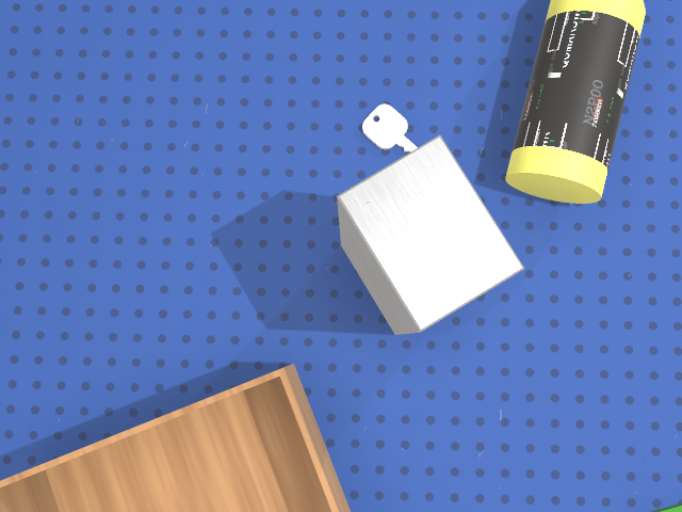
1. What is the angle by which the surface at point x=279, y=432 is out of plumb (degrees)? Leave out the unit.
90
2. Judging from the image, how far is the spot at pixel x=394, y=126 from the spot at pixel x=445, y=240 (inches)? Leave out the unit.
6.9
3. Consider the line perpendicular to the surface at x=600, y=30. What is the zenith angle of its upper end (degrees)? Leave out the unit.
2
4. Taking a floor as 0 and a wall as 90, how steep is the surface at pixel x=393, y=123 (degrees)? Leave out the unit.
0
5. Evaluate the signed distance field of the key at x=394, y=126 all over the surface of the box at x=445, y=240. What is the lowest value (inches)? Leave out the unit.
1.0
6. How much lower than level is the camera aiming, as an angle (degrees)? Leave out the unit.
84
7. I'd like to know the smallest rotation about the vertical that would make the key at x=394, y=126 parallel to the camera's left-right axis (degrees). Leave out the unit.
43
